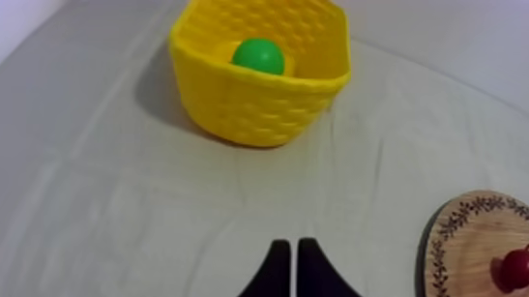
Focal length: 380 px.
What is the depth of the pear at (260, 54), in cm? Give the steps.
Real span ≈ 6.0 cm
Opposite edges: (236, 48), (283, 60)
Apparent span = √((283 − 236)² + (60 − 48)²) = 49 px
Distance = focal length × real span ÷ apparent span = 380 × 6.0 ÷ 49 = 46.5 cm
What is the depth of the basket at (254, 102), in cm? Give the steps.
Real span ≈ 18.2 cm
Opposite edges: (175, 74), (349, 74)
Apparent span = 349 − 175 = 174 px
Distance = focal length × real span ÷ apparent span = 380 × 18.2 ÷ 174 = 39.7 cm
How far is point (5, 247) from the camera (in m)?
0.29
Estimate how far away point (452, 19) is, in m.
0.57
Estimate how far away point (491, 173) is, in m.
0.52
